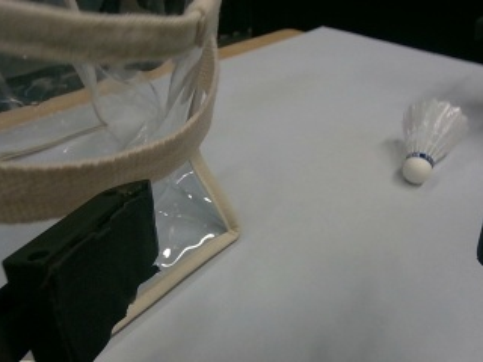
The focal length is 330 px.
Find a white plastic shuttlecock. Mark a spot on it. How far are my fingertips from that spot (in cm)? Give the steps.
Where the fingertips would meet: pixel (314, 202), depth ≈ 11.4 cm
White plastic shuttlecock: pixel (433, 121), depth ≈ 31.4 cm
Ahead = object depth - fingertip depth = 31.4 - 11.4 = 20.0 cm
Right of the fingertips ≈ 13.2 cm
Down from the fingertips ≈ -6.5 cm
Straight-line distance = √(ahead² + right² + down²) = √(20.0² + 13.2² + (-6.5)²) = 24.8 cm
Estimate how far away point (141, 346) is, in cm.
18.8
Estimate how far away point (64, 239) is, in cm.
6.1
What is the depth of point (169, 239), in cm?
24.3
